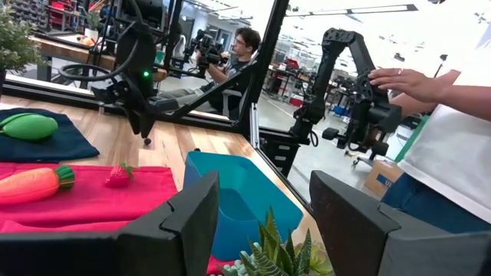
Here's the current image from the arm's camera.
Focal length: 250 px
(1) Across and up/down, how far is the carrot from where the TCP is pointing (cm)? Format: JSON Count right and up as positive.
Solution: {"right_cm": -27.4, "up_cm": -9.9}
(2) how far should the hand go to the side and up or down to be in front of the red cloth near (94, 207)
Measure in cm. Format: JSON Use signs: + is right and up.
Solution: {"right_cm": -21.3, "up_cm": -14.0}
(3) Work out how far the gripper fingertips are from the strawberry. Measure in cm. Format: JSON
Solution: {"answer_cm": 35.0}
(4) How far ahead of the fingertips, in the direction they point, is the red cloth near (94, 207) (cm)? Format: JSON
Solution: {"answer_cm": 18.0}
(5) Tell me the along-axis distance from the gripper's tips to the carrot. Measure in cm. Format: JSON
Solution: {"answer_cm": 16.9}
